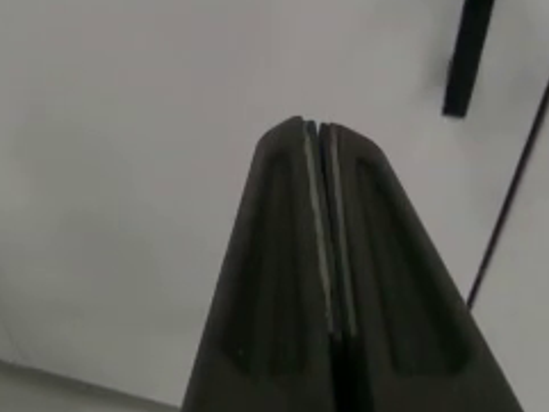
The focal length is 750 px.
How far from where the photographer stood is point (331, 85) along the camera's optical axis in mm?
380

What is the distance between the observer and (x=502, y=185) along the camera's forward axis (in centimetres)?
40.5

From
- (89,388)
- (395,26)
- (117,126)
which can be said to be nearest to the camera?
(395,26)

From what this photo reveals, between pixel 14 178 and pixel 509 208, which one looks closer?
pixel 509 208

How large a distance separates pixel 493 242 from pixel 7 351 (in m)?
0.58

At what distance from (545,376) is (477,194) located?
8.17 inches

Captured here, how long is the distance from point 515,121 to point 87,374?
1.929 ft

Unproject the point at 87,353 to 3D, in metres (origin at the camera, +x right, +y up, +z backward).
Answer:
(-0.190, -0.149, -0.765)

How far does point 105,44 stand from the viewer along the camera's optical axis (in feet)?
1.29

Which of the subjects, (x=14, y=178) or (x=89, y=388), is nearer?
(x=14, y=178)

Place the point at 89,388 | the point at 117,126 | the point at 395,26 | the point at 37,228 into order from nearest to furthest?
the point at 395,26, the point at 117,126, the point at 37,228, the point at 89,388

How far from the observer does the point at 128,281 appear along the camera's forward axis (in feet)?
2.04

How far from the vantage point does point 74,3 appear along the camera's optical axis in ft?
1.23

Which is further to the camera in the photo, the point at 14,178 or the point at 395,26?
the point at 14,178

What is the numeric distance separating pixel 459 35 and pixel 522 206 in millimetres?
139

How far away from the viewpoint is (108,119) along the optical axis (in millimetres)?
447

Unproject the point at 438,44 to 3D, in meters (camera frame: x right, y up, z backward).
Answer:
(0.076, 0.075, -0.344)

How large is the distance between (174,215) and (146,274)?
0.10 meters

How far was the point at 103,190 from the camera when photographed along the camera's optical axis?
0.51 meters

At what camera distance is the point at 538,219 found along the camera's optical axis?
0.42m

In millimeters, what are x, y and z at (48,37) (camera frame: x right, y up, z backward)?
(-123, 92, -400)

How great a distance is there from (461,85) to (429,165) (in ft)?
0.30

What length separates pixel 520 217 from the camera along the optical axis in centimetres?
42.3
